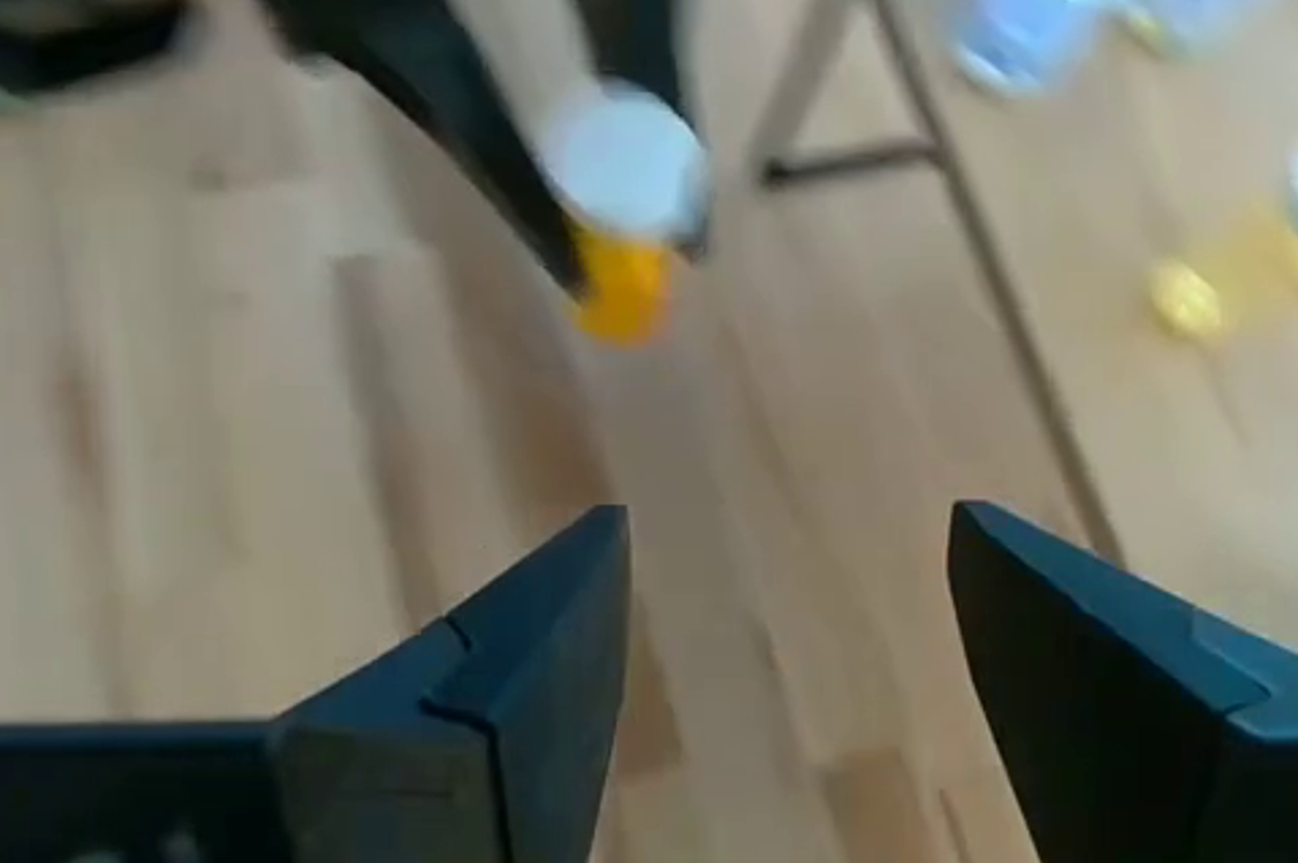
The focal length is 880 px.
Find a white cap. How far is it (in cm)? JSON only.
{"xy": [623, 153], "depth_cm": 15.0}
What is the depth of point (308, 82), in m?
0.381
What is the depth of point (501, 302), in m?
0.367
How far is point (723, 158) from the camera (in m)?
0.410
